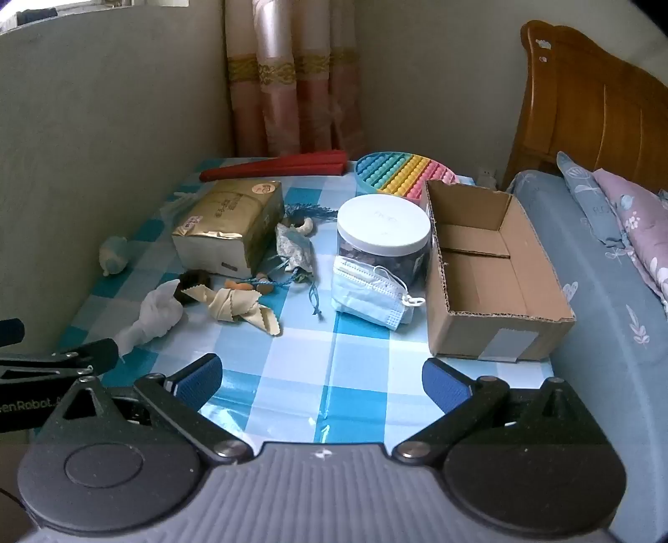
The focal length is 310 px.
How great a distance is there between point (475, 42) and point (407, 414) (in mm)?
1212

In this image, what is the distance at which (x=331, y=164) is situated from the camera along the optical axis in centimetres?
52.1

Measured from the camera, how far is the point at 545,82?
27.18 inches

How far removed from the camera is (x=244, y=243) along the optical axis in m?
0.31

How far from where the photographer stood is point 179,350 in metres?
0.28

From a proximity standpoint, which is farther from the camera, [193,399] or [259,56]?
[259,56]

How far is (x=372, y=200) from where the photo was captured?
1.085 feet

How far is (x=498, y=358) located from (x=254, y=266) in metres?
0.27

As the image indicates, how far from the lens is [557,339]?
0.745 feet

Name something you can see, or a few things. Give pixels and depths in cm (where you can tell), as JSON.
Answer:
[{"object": "bed", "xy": [605, 272]}, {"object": "knotted beige cloth", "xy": [238, 307], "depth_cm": 29.5}, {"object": "knotted white cloth", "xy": [155, 313], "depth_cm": 27.1}, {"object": "rainbow bubble mat", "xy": [400, 173], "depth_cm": 51.3}, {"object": "empty cardboard box", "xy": [488, 267], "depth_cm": 35.0}, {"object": "pale blue face mask", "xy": [371, 293], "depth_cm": 28.2}]

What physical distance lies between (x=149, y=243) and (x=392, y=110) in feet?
3.36

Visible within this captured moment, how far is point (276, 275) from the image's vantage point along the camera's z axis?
1.133 feet

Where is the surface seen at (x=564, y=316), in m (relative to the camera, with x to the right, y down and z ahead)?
(0.220, 0.028, 0.223)

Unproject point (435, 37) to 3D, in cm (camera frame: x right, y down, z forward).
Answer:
(39.3, -88.5, 79.0)

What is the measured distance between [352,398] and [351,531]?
0.703 feet

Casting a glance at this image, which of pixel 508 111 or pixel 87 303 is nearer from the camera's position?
pixel 87 303

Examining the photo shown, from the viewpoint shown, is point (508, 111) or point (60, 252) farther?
point (508, 111)

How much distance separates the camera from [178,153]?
1.633 feet
